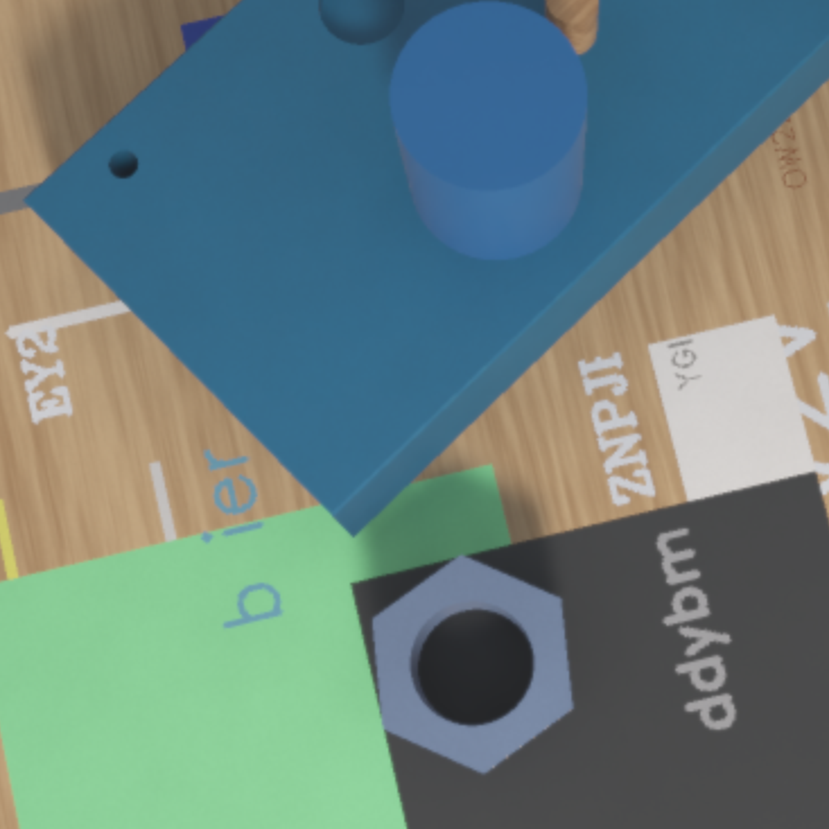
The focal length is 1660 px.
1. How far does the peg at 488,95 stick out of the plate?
35 millimeters
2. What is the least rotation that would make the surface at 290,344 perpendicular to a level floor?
90°
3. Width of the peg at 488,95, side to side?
29 millimeters
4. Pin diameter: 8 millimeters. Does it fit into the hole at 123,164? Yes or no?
no
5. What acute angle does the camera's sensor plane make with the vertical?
78°
